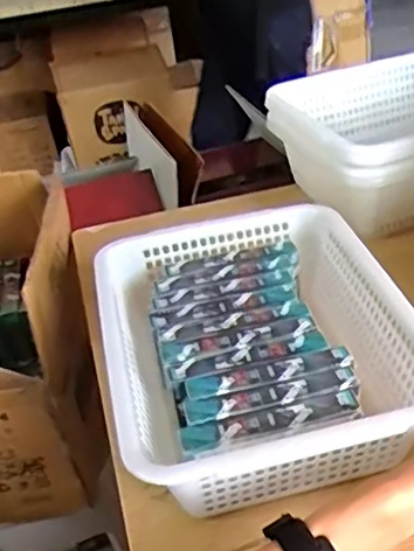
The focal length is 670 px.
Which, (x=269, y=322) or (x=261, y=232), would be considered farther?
(x=261, y=232)

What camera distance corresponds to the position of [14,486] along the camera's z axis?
0.888 m

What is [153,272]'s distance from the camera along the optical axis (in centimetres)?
74.7

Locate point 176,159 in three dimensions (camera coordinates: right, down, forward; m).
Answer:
(-0.047, -0.181, 1.089)

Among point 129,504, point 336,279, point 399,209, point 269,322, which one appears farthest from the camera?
point 399,209

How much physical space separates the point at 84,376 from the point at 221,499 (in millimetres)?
480

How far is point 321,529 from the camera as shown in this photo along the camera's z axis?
1.331ft

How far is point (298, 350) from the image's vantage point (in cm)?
57.9

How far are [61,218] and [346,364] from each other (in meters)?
0.487

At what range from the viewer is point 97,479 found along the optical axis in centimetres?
93.1

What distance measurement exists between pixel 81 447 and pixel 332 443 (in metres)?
0.499

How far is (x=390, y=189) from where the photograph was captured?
0.818 metres

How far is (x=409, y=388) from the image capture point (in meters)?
0.543

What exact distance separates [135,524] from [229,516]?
8.1 centimetres

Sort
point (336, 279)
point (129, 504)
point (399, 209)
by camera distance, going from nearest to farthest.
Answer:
1. point (129, 504)
2. point (336, 279)
3. point (399, 209)

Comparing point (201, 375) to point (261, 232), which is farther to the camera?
point (261, 232)

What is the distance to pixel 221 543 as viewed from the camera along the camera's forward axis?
0.516 m

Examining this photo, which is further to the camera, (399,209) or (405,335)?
(399,209)

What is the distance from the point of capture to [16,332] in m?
0.982

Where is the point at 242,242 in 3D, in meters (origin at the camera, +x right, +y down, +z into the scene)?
(0.040, -0.036, 0.745)

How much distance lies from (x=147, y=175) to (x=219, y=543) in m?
0.759

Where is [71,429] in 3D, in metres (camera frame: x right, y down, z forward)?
(-0.173, 0.198, 0.853)

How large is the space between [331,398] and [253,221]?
27.9 cm
